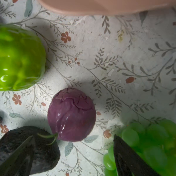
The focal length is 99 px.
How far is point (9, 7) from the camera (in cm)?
14.5
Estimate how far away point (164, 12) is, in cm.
11.3
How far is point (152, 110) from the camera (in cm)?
13.1
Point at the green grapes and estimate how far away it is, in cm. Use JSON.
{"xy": [152, 144], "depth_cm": 10.2}
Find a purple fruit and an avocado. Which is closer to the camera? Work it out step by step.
Purple fruit: pixel (71, 113), depth: about 10.0 cm
Avocado: pixel (45, 152), depth: about 12.8 cm
Compare the depths: 10.0 < 12.8
Closer: purple fruit
